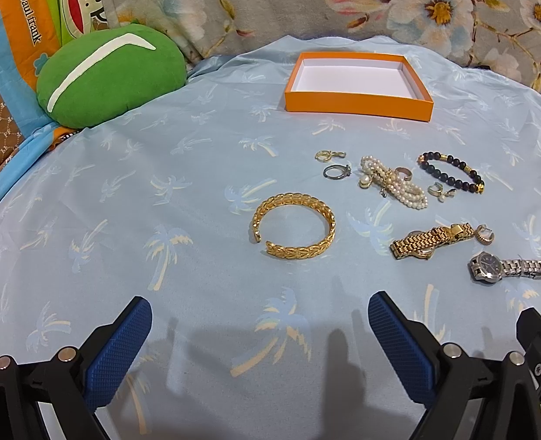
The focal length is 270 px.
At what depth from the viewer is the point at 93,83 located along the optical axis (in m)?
0.41

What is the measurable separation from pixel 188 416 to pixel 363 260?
13.9 centimetres

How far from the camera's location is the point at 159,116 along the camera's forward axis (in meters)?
0.39

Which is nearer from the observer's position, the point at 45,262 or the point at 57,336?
the point at 57,336

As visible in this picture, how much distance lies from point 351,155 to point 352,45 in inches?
13.60

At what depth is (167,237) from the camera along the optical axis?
197 millimetres

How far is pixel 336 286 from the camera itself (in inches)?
6.09

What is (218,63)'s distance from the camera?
0.57 metres

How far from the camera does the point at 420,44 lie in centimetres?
44.6

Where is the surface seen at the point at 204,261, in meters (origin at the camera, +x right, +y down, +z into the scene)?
(-0.045, 0.028, 0.177)

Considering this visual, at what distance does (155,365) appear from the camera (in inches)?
4.92

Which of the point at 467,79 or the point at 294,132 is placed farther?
the point at 467,79

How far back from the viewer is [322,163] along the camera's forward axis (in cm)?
25.1

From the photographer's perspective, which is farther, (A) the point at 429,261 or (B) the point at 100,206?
(B) the point at 100,206

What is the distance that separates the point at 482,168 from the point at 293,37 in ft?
1.62

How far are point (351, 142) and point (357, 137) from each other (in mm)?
18

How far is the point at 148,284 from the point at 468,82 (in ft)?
2.02

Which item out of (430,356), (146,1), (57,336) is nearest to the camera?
(430,356)

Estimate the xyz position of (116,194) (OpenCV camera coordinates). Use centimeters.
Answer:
(-16.1, -2.7, 24.8)

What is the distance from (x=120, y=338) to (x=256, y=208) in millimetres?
144

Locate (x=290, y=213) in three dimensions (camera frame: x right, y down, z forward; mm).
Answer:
(15, -5, 204)

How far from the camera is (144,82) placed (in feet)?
1.52

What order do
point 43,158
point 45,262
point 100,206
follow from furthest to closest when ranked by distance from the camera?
point 43,158 → point 100,206 → point 45,262
